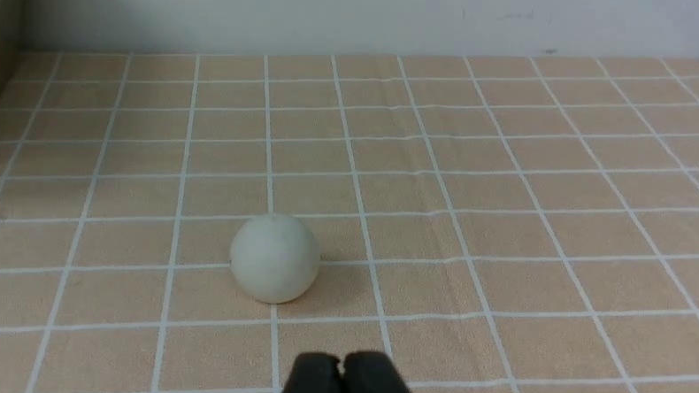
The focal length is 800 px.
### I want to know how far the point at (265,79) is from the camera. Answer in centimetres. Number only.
55

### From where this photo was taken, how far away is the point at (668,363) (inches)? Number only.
13

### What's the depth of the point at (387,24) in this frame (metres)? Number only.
0.57

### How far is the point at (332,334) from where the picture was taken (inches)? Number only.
13

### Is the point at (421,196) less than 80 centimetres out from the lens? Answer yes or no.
yes

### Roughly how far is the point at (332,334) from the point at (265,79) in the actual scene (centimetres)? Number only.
26

